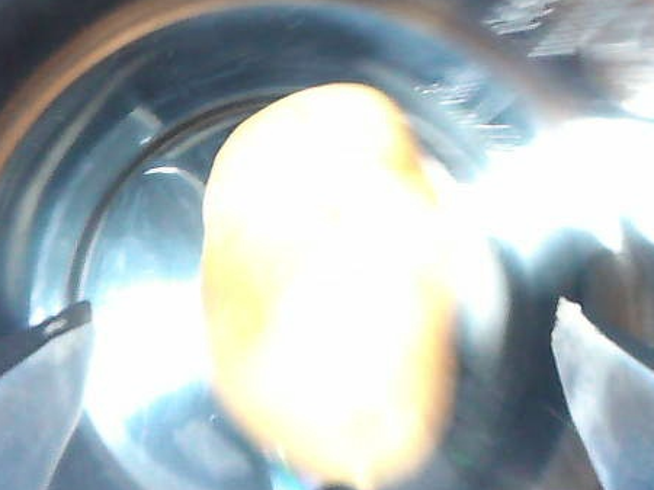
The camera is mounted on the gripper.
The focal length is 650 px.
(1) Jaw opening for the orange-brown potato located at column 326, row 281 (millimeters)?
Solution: 57 mm
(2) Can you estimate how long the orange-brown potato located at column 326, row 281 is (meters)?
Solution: 0.087 m
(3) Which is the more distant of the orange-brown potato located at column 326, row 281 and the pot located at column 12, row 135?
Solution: the pot
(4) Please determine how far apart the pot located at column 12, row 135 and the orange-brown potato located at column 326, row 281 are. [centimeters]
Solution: 10.1 cm
